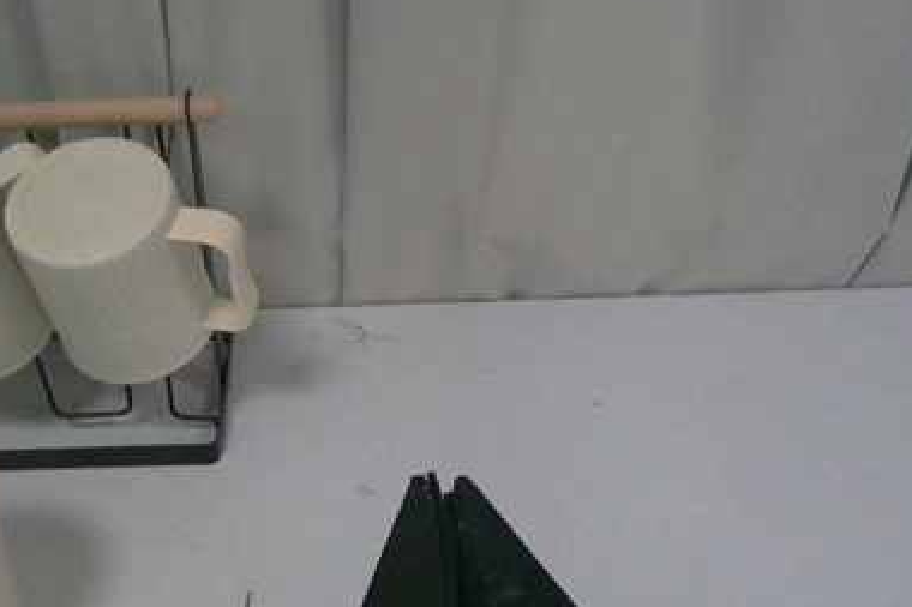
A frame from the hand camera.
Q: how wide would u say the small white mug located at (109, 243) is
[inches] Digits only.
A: 3.4
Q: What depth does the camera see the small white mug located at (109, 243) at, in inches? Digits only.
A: 16.0
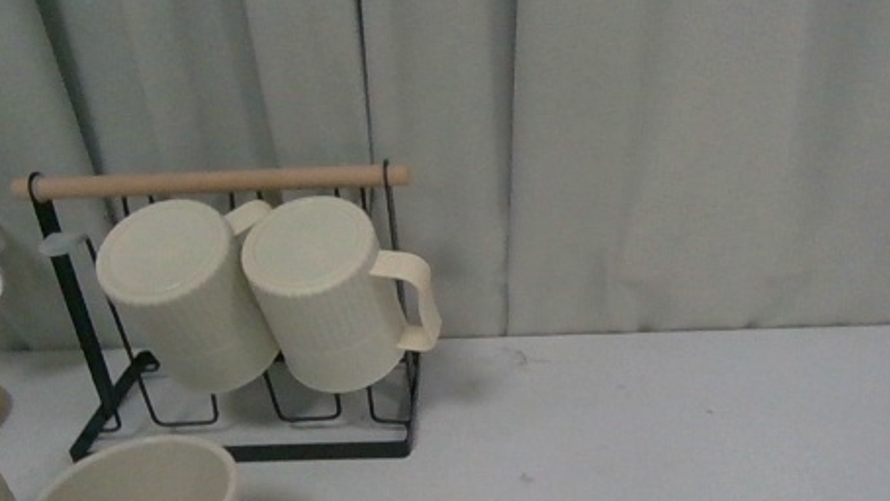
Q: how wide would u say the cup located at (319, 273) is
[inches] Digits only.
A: 3.5
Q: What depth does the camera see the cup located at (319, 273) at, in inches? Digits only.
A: 16.6
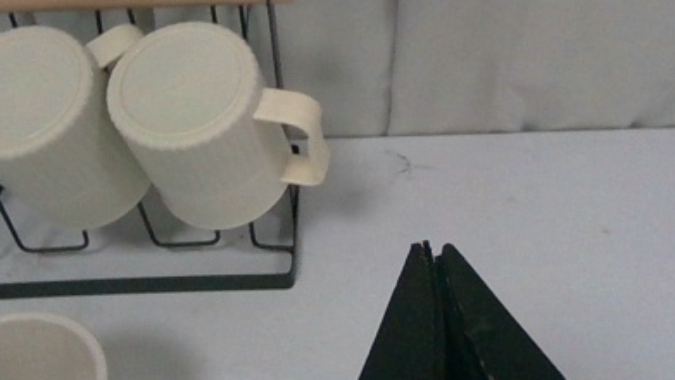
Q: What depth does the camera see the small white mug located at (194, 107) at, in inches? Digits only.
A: 12.9
